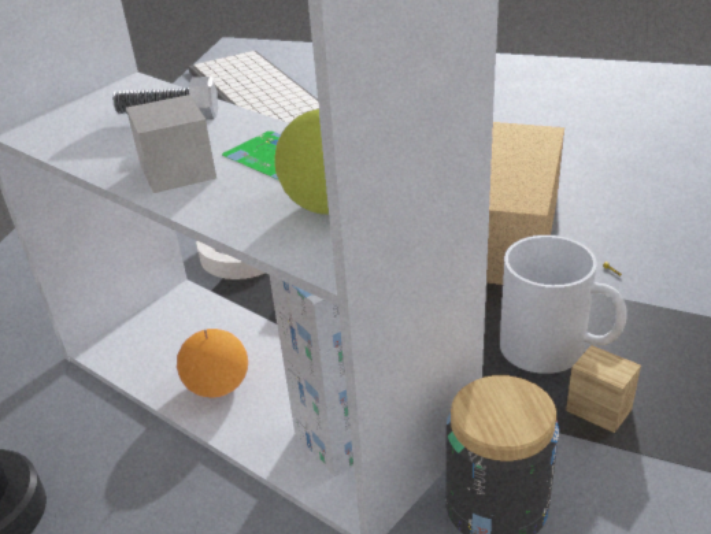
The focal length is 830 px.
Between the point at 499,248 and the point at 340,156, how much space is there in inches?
19.14

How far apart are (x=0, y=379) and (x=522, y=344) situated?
0.53 m

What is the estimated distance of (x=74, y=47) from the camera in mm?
771

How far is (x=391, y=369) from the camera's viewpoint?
0.58 meters

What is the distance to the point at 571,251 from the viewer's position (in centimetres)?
81.8

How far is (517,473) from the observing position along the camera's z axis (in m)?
0.59

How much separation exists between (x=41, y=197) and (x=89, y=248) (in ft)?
0.26

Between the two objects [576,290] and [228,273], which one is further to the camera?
[228,273]

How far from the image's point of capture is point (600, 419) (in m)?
0.75

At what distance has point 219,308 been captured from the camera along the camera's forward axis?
923mm

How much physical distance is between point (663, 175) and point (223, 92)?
0.71 metres

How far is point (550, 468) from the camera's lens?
0.62 m

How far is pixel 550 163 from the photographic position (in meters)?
0.96

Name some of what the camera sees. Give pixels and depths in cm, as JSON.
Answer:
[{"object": "jar", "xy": [500, 459], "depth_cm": 59.2}, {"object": "mug", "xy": [551, 311], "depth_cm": 77.0}, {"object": "block", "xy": [603, 388], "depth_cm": 72.5}, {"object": "bolt", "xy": [197, 91], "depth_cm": 71.7}]

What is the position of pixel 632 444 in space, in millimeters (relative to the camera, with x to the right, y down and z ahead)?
(252, 161, 730)

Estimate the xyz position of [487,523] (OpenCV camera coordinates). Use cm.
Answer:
(10.3, 20.1, 63.3)
